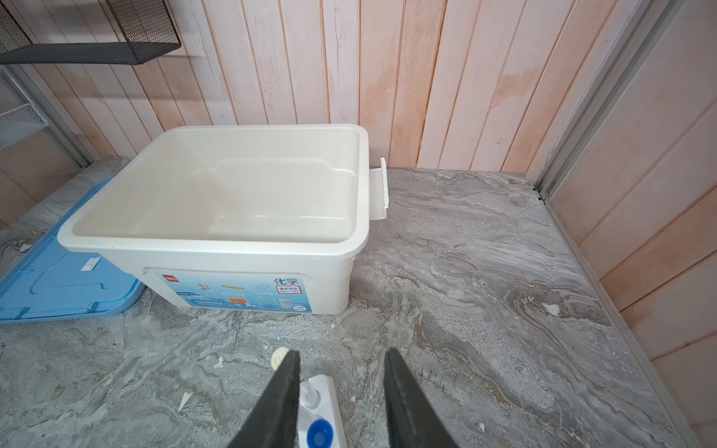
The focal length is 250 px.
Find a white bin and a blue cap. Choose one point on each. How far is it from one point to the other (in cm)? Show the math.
White bin: at (232, 217), depth ≈ 50.1 cm
Blue cap: at (319, 425), depth ≈ 15.5 cm
Difference in the image plane ≈ 23.7 cm
Depth difference = 50.1 - 15.5 = 34.6 cm
Straight-line distance = sqrt(difference in the image plane^2 + depth difference^2) = sqrt(23.7^2 + 34.6^2) = 41.9 cm
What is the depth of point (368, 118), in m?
0.540
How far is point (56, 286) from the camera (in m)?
0.414
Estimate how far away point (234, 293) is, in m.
0.316
